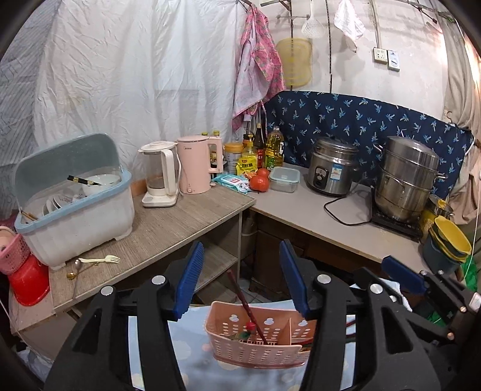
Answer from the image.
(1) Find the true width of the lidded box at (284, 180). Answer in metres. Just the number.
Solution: 0.143
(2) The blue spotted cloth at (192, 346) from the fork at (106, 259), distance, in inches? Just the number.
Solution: 12.5
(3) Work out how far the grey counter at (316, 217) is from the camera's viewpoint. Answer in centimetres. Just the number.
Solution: 68.7
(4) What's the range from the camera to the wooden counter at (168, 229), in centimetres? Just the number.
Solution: 55.1
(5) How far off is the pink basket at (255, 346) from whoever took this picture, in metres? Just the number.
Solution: 0.184
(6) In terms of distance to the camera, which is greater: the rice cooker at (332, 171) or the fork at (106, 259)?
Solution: rice cooker
